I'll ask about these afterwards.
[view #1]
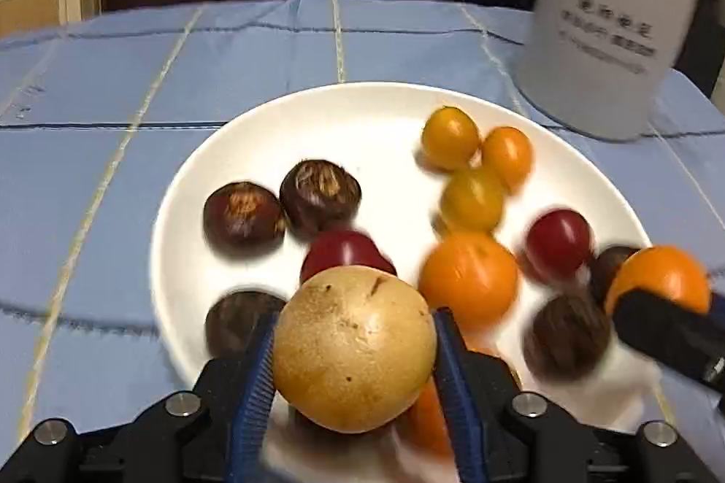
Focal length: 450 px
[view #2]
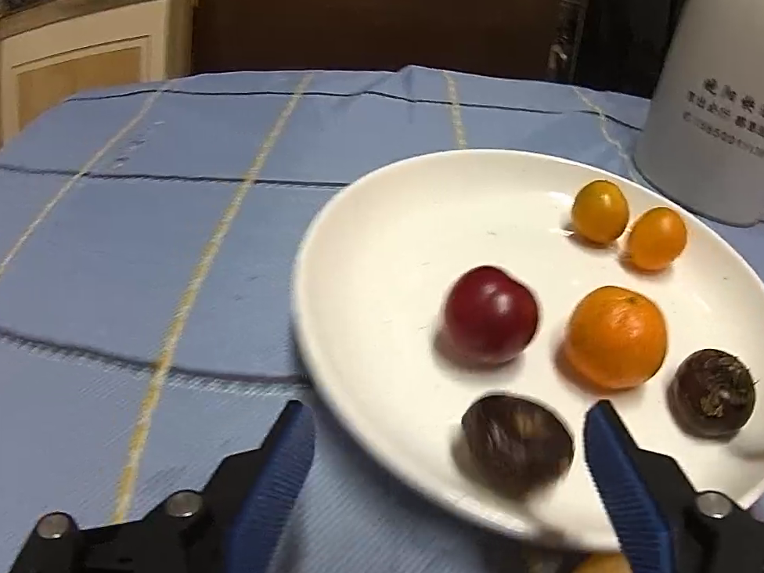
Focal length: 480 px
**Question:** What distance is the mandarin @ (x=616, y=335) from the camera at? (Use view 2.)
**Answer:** 190 mm

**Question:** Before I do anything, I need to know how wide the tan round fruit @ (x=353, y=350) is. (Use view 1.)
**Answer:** 39 mm

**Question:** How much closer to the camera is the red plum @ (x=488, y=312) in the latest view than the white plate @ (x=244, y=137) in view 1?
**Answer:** 65 mm

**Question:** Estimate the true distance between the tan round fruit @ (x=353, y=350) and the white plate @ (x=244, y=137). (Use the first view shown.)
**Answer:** 186 mm

